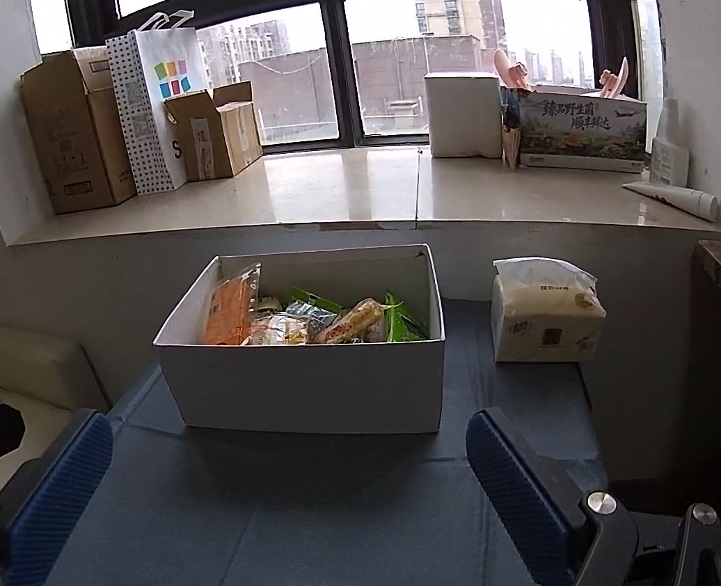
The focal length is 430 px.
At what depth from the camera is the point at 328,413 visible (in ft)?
1.37

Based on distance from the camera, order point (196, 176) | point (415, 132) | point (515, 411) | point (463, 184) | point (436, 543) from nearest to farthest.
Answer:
point (436, 543) → point (515, 411) → point (463, 184) → point (196, 176) → point (415, 132)

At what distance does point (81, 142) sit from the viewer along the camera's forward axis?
77.7 centimetres

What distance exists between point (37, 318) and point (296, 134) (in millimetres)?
854

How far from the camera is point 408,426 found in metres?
0.42

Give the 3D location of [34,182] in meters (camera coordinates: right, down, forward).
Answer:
(-0.799, -0.282, 0.812)

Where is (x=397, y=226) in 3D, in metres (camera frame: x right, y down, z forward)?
(0.053, -0.093, 0.598)

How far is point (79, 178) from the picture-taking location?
2.715ft

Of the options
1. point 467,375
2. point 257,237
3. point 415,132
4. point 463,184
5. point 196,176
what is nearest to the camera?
point 467,375

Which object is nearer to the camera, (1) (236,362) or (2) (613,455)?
(1) (236,362)

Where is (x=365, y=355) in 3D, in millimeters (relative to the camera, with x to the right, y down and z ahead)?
(5, 55, 377)

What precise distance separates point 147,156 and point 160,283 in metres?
0.36

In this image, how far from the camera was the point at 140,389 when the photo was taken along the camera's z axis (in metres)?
0.50

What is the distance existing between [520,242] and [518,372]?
7.51 inches

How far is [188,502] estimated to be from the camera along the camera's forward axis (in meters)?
0.35

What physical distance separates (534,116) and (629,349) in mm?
467

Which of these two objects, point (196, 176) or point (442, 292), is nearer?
point (442, 292)

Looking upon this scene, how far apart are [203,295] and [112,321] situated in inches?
16.56

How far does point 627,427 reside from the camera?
0.72 m

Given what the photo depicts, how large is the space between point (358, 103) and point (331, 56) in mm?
144

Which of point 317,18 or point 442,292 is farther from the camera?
point 317,18

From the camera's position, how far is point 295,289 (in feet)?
1.80

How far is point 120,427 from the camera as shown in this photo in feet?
1.44
